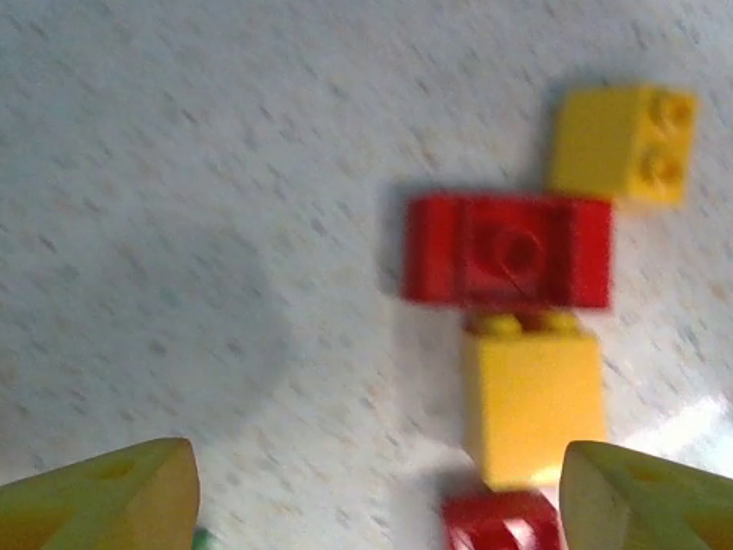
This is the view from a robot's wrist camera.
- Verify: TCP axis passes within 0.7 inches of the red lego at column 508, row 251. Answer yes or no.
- no
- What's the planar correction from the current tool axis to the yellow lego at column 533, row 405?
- right by 1.6 inches and down by 1.5 inches
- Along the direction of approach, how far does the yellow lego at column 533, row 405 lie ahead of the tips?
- approx. 2.3 inches
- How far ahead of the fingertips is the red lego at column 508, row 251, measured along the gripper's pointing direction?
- approx. 3.5 inches
